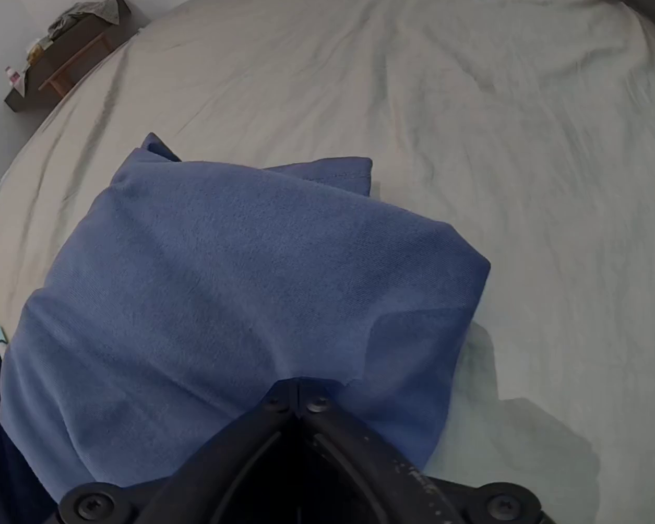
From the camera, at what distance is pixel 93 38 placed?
89.4 cm

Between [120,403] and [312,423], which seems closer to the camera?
[312,423]

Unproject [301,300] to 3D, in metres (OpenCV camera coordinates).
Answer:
(-0.010, 0.015, 0.116)

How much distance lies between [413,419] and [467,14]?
45.1 cm

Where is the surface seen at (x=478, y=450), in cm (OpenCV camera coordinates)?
(6.6, 8.0, 10.0)

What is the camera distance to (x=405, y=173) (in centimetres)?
17.1

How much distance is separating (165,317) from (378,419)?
9.8 cm

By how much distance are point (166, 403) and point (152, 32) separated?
4.079 feet

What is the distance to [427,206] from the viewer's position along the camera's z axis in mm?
157

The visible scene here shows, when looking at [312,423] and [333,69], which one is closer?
[312,423]

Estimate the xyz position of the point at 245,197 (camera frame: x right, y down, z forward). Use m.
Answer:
(-0.035, -0.027, 0.120)

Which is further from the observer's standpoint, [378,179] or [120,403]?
[378,179]

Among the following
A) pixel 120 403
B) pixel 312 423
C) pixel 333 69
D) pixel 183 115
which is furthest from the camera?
pixel 183 115

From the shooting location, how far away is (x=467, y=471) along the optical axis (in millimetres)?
97

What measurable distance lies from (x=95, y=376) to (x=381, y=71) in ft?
1.004

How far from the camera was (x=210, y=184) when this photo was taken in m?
0.122

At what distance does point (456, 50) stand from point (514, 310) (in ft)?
0.848

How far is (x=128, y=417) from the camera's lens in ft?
0.337

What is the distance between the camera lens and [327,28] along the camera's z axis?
12.18 inches

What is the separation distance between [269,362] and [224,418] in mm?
32

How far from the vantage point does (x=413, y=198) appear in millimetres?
161

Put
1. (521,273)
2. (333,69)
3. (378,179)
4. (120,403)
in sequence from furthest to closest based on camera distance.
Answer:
1. (333,69)
2. (378,179)
3. (521,273)
4. (120,403)

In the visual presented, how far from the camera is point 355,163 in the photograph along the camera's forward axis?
164 mm
